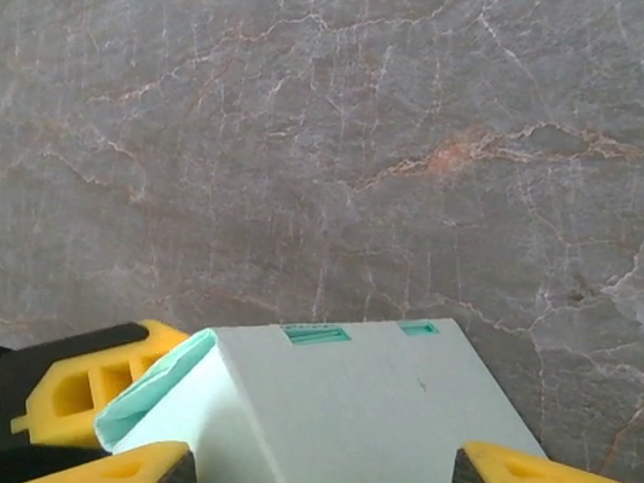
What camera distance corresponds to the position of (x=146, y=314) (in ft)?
0.848

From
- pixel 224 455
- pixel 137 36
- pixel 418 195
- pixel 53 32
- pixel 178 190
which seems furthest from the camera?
pixel 53 32

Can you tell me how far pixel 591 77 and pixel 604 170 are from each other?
0.027 metres

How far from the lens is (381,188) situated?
7.57 inches

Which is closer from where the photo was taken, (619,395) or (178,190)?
(619,395)

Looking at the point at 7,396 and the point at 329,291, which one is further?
the point at 329,291

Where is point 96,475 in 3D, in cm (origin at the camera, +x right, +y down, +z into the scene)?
(-3.1, 3.2, 7.6)

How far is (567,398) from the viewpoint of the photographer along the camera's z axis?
15.2cm

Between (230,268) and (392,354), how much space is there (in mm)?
110

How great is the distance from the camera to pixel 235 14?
24.0 centimetres

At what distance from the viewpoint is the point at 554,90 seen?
0.162m

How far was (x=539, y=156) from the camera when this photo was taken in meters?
0.163

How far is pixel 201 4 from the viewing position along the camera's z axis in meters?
0.254

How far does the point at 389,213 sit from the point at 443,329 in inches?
1.79

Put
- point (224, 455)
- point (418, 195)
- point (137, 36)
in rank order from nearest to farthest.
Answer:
point (224, 455)
point (418, 195)
point (137, 36)

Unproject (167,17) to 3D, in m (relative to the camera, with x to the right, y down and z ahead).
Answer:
(-0.074, -0.106, 0.267)

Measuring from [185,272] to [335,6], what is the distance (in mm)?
126

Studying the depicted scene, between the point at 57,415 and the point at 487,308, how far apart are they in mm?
123

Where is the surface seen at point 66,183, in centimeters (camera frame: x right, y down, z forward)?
(-14.1, -3.2, 30.7)

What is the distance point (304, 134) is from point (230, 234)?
5.2 centimetres

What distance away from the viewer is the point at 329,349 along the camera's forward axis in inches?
4.78

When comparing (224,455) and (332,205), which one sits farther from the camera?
(332,205)

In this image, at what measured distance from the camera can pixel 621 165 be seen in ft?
0.492
